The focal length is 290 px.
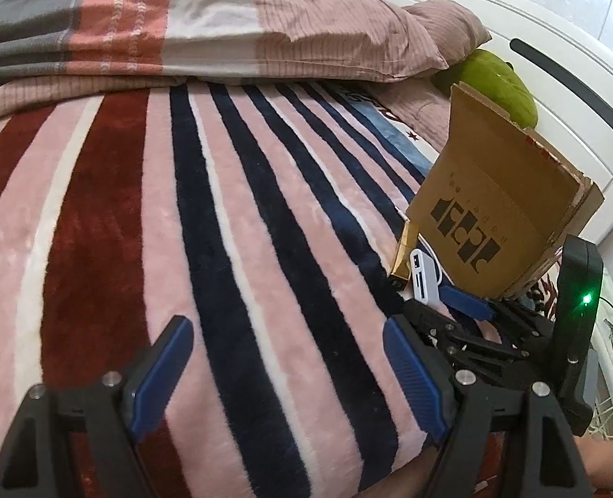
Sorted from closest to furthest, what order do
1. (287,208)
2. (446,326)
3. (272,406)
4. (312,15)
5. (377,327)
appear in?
(272,406)
(446,326)
(377,327)
(287,208)
(312,15)

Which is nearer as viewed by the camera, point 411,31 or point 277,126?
point 277,126

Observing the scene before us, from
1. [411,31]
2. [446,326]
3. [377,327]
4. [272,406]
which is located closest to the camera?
[272,406]

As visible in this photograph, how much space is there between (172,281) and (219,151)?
17.8cm

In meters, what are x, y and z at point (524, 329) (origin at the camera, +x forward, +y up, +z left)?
(0.181, -0.066, -0.178)

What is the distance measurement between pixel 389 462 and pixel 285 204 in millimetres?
235

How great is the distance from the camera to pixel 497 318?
0.214 metres

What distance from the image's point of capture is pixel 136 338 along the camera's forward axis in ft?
0.469

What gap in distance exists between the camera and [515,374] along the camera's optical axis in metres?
0.132

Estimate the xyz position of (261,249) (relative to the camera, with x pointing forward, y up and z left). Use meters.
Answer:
(0.226, 0.000, 0.035)

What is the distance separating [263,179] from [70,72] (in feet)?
1.129

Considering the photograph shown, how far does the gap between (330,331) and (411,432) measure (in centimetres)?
9.8

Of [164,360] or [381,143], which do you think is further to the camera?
[381,143]

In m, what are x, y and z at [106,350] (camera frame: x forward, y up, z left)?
(0.130, -0.059, 0.113)

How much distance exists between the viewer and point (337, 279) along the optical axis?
9.22 inches

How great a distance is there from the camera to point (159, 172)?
9.55 inches

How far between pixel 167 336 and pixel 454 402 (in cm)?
10.0

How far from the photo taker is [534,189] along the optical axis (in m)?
0.178

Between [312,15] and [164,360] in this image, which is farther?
[312,15]

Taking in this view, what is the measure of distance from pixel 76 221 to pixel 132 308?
0.311 ft

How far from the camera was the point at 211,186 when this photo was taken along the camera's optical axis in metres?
0.255

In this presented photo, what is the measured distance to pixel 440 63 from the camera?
490mm

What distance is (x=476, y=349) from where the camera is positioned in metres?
0.162
